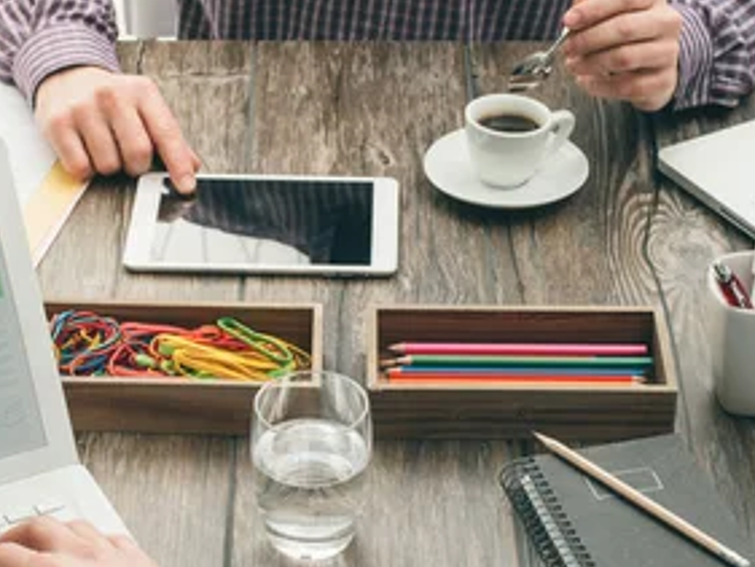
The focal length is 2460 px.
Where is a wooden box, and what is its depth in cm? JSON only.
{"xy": [519, 399], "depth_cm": 162.5}
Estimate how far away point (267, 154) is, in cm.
195.7
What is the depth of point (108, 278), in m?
1.803
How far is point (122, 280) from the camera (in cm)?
180.0
